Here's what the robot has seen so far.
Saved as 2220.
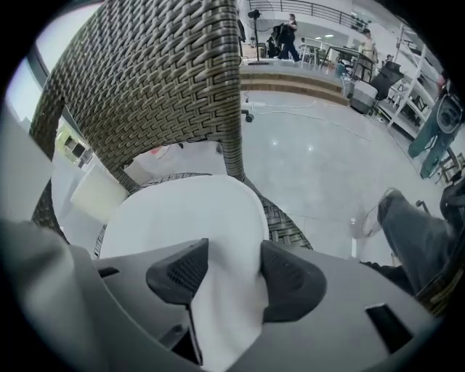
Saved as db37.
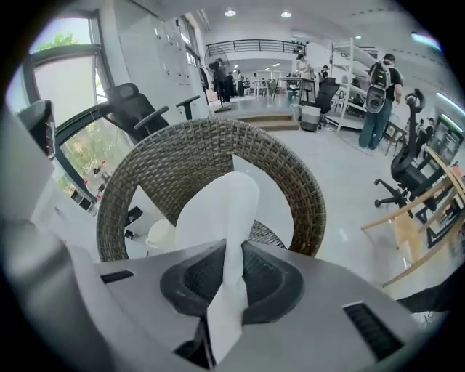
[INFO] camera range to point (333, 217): 0.67 m
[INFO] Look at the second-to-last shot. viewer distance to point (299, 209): 0.47 m
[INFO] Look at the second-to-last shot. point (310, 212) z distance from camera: 0.45 m
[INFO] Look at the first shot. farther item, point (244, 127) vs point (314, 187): point (244, 127)
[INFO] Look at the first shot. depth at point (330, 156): 0.57 m
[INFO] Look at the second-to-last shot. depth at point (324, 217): 0.43 m
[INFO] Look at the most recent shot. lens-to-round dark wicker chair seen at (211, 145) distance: 0.27 m
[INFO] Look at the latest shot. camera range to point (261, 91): 3.81 m
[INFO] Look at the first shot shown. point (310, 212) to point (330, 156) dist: 0.44 m
